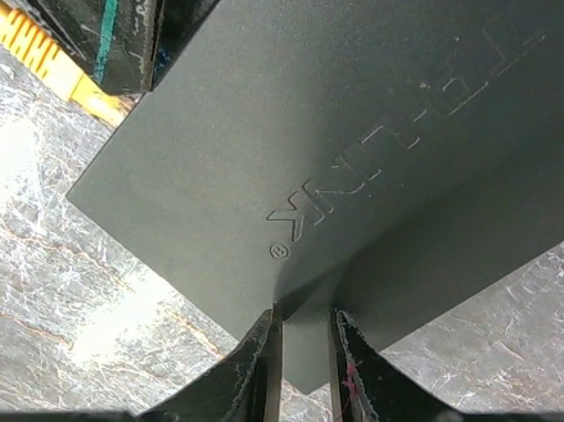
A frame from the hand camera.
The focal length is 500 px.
Along the gripper's axis, how far is the yellow plug at [21, 33] ahead of the jaws in mm? Digits only. 45
The gripper must shift which way to line up with the yellow plug at [21, 33], left or right? left
